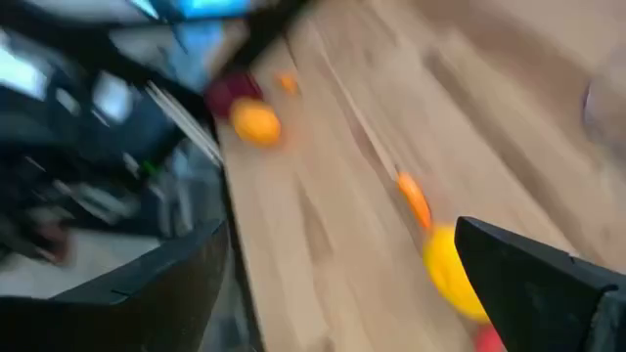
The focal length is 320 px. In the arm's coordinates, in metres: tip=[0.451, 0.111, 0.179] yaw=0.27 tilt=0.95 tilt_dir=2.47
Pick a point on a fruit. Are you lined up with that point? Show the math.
Fruit: at (450, 269)
Spot straight below the gripper: (487, 267)
Error right in the picture: about -0.012 m
Error up in the picture: about -0.004 m
Picture right, in the arm's axes = (cos(yaw), sin(yaw)) = (cos(0.27), sin(0.27)) = (0.964, 0.267)
Picture up, in the arm's axes = (-sin(yaw), cos(yaw)) = (-0.267, 0.964)
Move = error right * picture right + error up * picture up = -0.012 * (0.964, 0.267) + (-0.004) * (-0.267, 0.964) = (-0.011, -0.007) m
New position = tip + move = (0.451, 0.111) + (-0.011, -0.007) = (0.440, 0.104) m
Distance to move = sqrt((-0.011)^2 + (-0.007)^2) = 0.013 m
Lined up (within 0.02 m)? 0.013 < 0.02, so yes
